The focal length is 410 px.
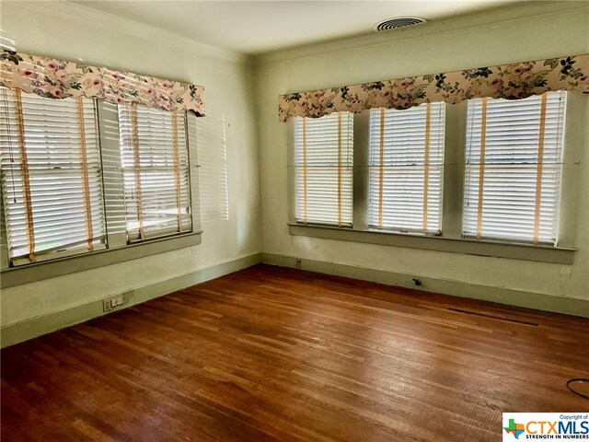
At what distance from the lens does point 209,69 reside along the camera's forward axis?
4.68 m

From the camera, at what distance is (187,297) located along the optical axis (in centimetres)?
425

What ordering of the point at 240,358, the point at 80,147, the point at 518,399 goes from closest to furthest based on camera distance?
the point at 518,399, the point at 240,358, the point at 80,147

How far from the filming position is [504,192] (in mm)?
3791

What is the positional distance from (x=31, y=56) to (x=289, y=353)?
297 cm

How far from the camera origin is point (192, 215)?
4.59 meters

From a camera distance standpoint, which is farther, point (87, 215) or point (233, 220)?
point (233, 220)

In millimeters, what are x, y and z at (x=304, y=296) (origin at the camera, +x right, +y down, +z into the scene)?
(100, 789, 4242)

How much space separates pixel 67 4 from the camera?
10.9ft

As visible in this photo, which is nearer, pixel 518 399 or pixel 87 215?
pixel 518 399

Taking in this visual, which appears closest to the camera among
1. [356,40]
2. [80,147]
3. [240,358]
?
[240,358]

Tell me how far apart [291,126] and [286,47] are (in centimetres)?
91

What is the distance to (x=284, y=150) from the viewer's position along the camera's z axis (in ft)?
17.1

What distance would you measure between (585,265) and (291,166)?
3222 millimetres

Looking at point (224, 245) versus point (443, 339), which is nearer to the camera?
point (443, 339)

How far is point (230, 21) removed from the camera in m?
3.81

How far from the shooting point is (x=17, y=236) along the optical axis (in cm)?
315

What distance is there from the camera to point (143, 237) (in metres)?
4.07

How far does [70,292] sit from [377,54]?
150 inches

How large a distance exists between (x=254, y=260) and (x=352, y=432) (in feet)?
11.7

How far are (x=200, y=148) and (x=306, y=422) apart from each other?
129 inches

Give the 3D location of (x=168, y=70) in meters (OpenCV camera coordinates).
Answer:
(-1.30, -1.56, 4.22)

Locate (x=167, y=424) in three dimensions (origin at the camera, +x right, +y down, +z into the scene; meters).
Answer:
(-0.69, 1.10, 2.21)
